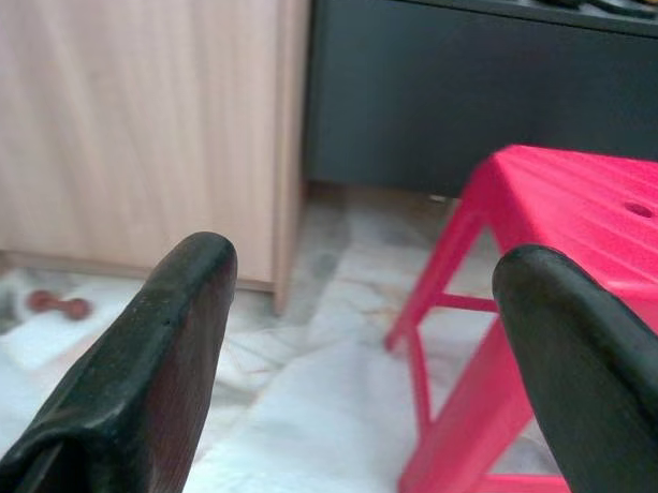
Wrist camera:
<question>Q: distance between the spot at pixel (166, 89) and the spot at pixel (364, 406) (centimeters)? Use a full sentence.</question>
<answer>Going straight from the spot at pixel (166, 89) to the spot at pixel (364, 406) covers 55.7 cm.</answer>
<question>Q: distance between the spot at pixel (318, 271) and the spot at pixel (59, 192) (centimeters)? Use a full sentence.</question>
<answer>Going straight from the spot at pixel (318, 271) to the spot at pixel (59, 192) covers 49.3 cm.</answer>
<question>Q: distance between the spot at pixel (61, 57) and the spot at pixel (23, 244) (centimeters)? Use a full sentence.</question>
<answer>Going straight from the spot at pixel (61, 57) to the spot at pixel (23, 244) covers 37.6 cm.</answer>
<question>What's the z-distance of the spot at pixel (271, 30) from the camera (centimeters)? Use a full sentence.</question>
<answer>Looking through the camera, the spot at pixel (271, 30) is about 50.5 cm away.</answer>
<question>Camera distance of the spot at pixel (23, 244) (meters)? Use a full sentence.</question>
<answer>The distance between the lens and the spot at pixel (23, 244) is 0.758 m.</answer>
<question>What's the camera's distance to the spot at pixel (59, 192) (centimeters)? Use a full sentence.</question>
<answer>The depth of the spot at pixel (59, 192) is 67.6 cm.</answer>
